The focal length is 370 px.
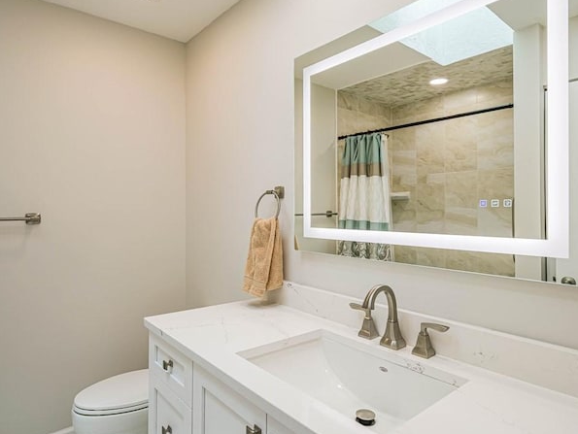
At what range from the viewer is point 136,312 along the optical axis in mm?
2304

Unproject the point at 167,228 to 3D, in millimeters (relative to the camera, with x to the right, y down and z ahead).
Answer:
(-787, 75, 2431)

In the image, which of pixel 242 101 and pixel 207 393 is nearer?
pixel 207 393

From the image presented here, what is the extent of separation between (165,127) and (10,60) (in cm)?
83

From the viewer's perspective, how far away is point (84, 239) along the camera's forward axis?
2119 mm

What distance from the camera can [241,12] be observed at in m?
1.94

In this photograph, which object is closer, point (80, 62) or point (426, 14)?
point (426, 14)

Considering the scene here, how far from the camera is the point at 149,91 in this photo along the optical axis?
2338mm

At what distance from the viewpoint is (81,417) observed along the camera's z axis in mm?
1688

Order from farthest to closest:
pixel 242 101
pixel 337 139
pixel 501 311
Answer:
pixel 242 101 → pixel 337 139 → pixel 501 311

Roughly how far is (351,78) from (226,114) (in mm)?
898

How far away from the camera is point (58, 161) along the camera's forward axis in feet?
6.69

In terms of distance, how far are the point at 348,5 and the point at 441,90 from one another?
525mm

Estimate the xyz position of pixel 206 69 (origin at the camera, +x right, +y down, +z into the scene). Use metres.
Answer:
(-0.50, -0.89, 2.25)

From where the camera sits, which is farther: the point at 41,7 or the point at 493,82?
the point at 41,7

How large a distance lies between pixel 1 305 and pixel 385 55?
2121mm

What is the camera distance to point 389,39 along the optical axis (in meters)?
1.21

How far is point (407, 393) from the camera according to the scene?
1.02m

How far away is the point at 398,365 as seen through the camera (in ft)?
3.44

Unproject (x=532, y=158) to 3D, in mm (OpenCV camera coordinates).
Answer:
(599, -143, 903)

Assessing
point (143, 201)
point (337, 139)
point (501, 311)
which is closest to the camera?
point (501, 311)

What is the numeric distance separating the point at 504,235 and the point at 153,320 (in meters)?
1.22

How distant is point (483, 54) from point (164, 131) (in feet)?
6.37
